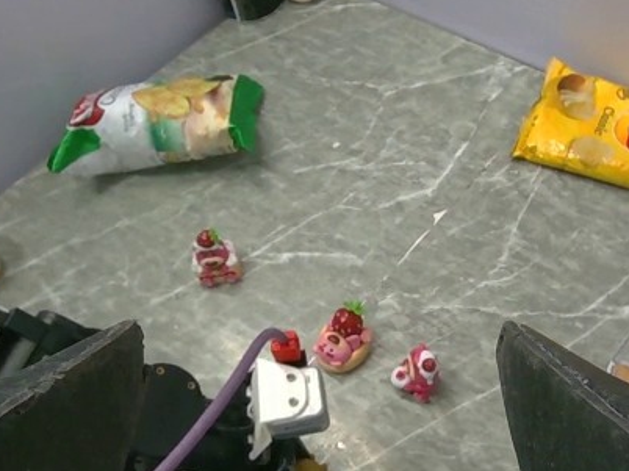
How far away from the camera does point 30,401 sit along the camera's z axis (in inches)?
3.80

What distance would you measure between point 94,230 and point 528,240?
21.11 inches

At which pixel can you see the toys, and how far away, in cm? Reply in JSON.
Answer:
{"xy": [345, 337], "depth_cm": 62.0}

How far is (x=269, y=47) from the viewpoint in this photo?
957mm

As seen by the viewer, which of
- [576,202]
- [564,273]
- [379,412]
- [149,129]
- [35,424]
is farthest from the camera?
[149,129]

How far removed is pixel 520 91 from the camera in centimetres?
83.3

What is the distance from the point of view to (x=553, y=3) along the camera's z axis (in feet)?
2.565

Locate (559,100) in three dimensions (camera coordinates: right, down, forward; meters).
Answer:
(0.311, -0.171, 0.772)

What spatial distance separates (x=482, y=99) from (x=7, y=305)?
0.663m

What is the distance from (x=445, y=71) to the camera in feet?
2.871

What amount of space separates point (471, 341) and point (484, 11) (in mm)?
487

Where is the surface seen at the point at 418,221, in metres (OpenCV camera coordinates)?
(0.125, -0.016, 0.734)

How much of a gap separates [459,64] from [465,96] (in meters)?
0.064

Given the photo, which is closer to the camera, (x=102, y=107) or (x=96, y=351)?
(x=96, y=351)

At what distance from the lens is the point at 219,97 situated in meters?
0.780

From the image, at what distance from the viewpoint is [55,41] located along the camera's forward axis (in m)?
0.852

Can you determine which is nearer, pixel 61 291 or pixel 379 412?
pixel 379 412

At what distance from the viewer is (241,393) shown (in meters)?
0.464
